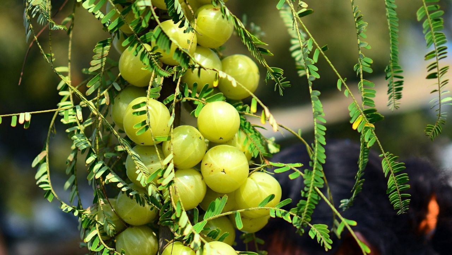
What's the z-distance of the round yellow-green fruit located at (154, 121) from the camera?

Approximately 31.2 cm.

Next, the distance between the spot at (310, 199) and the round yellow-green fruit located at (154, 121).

Approximately 10.8 cm.

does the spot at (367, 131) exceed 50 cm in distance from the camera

No.

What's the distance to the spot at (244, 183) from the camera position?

Approximately 34.1 cm.

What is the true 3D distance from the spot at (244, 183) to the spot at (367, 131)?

Approximately 9.1 cm.

